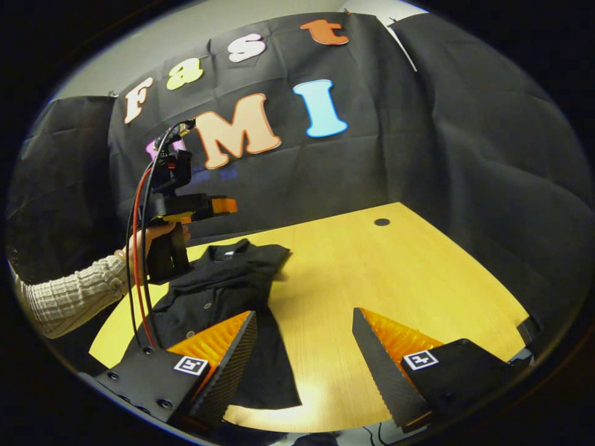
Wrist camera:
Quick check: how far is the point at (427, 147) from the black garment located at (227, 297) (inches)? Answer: ~39.2 in
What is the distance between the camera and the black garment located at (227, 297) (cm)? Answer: ~43.5 cm
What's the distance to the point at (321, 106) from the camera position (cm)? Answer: ~70.2 cm
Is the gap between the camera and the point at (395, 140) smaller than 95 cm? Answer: yes
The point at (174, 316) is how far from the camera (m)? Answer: ~0.386 m
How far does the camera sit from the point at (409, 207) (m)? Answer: ~0.844 m
